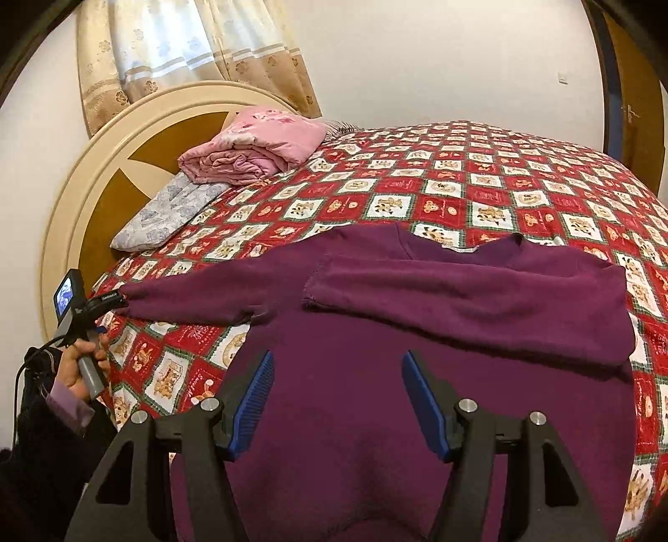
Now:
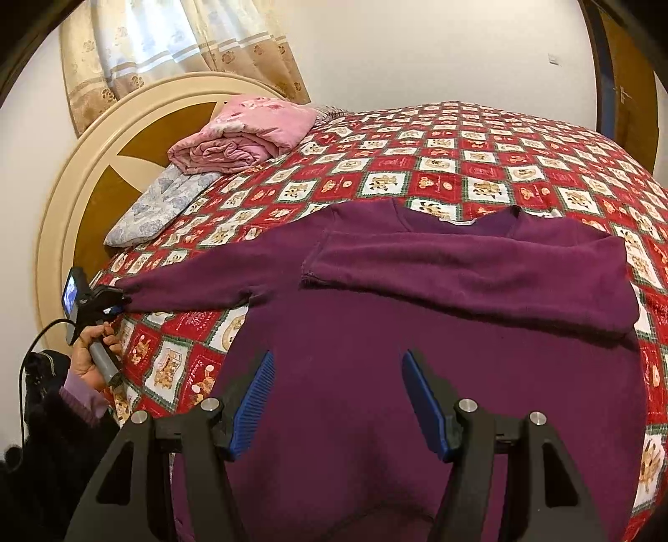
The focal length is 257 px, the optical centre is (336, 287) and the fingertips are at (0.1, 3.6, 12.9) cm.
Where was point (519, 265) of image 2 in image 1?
[517, 295]
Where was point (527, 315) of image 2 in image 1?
[523, 347]
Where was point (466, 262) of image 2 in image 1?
[465, 292]
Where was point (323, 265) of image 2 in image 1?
[325, 288]
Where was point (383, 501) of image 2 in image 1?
[377, 510]
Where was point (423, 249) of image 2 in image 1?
[424, 276]
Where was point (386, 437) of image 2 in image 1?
[381, 453]
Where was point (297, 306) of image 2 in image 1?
[298, 328]
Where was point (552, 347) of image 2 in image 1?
[546, 379]
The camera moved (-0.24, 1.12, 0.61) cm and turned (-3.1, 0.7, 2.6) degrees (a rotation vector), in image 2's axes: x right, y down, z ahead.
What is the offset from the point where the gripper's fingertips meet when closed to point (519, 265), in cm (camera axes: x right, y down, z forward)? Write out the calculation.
Match in image 1: (517, 295)
Lens distortion: too large to triangulate
Depth by eye ≈ 21.7 cm
Right of the camera ≈ 19.0 cm
Down from the camera ≈ -2.3 cm
From the fingertips = (right, down, depth) − fingertips = (19.0, -2.3, 21.7) − (0.1, 3.6, 12.9) = (18.9, -5.9, 8.8) cm
Would the fingertips close on that exact spot? no
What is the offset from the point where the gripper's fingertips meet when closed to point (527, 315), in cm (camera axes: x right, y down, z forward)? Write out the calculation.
Match in image 1: (523, 347)
Lens distortion: too large to triangulate
Depth by eye ≈ 18.7 cm
Right of the camera ≈ 17.5 cm
Down from the camera ≈ 2.6 cm
From the fingertips = (right, down, depth) − fingertips = (17.5, 2.6, 18.7) − (0.1, 3.6, 12.9) = (17.4, -1.0, 5.8) cm
Would the fingertips close on that exact spot? no
